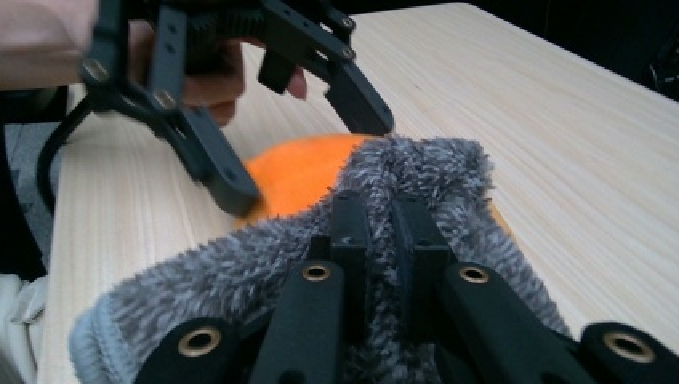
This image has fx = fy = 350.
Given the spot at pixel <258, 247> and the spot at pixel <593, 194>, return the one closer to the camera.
The spot at pixel <258, 247>.

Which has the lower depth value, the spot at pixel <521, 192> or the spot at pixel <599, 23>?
The spot at pixel <521, 192>.

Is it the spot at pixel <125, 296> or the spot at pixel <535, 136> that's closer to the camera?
The spot at pixel <125, 296>.

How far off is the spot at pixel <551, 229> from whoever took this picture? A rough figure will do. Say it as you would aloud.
Two hundred forty-nine millimetres.

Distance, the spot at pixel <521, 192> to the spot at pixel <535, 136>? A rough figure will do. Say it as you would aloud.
Eighty-seven millimetres.

